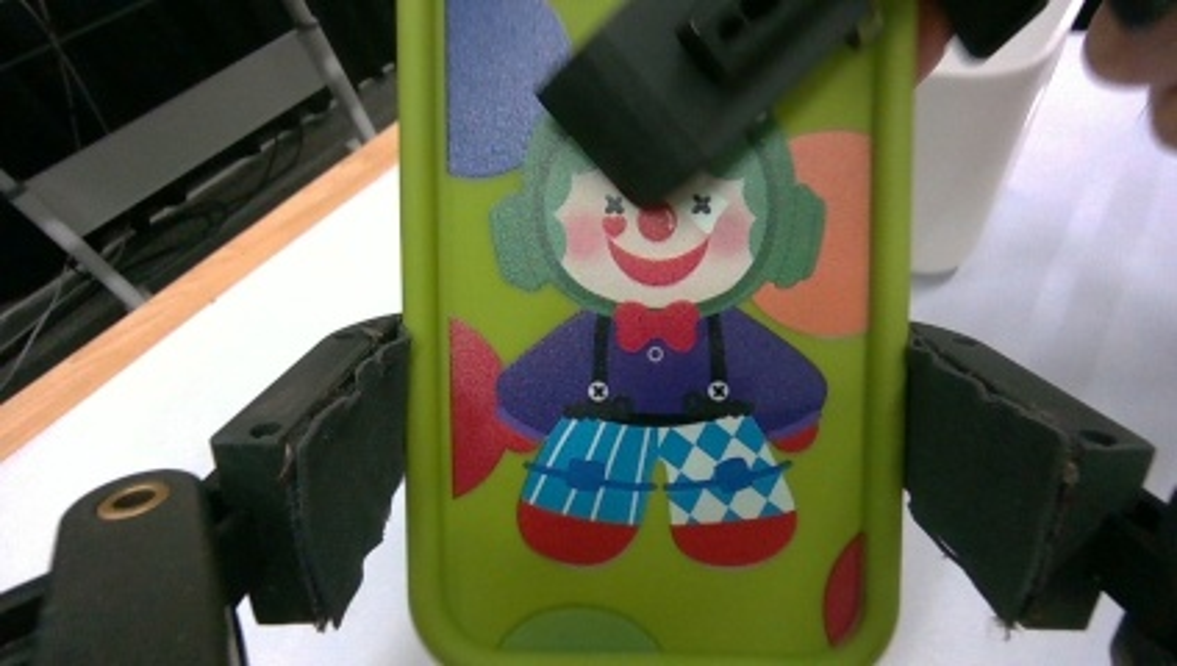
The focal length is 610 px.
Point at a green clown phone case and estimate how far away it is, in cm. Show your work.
Location: (656, 398)
Opposite edges: (415, 333), (903, 333)
Span in the image = 903 - 415 = 488 px
Real span ≈ 6.8 cm
Distance from the camera = focal length * real span / span in the image = 610 * 6.8 / 488 = 8.5 cm
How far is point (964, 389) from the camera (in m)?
0.072
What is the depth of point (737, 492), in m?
0.085
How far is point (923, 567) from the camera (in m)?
0.184
